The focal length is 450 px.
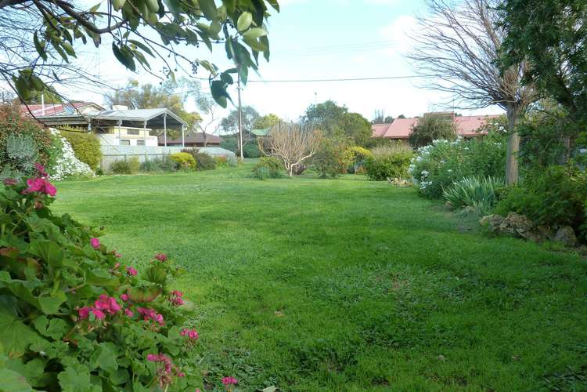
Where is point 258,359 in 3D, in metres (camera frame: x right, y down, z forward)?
(-0.25, 1.19, 3.26)

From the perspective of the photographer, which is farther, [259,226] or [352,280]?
[259,226]

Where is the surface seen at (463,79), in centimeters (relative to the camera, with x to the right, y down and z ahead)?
(376, -257, 988)

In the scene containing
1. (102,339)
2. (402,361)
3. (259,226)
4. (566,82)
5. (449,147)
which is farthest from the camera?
(449,147)

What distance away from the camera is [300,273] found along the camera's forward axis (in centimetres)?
521

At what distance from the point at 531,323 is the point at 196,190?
11.8 m

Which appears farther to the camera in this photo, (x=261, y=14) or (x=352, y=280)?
(x=352, y=280)

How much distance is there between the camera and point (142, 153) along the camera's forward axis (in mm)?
26469

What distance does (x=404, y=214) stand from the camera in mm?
9180

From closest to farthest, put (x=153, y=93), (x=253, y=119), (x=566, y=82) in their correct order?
(x=566, y=82) → (x=153, y=93) → (x=253, y=119)

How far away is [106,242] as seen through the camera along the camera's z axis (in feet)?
21.8

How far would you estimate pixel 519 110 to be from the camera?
9508 mm

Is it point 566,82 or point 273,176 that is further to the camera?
point 273,176

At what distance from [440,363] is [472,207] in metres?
6.42

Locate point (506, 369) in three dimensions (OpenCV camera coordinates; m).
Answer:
(1.45, 1.18, 3.04)

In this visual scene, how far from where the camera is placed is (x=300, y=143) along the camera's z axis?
2309 cm

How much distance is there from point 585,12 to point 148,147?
83.6 ft

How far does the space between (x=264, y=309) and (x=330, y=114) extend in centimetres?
5100

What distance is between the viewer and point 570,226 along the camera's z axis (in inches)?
255

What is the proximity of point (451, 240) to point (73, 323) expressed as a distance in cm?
599

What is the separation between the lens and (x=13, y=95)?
3799mm

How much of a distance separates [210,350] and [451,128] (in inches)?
1196

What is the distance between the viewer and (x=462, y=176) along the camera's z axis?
11.7 meters
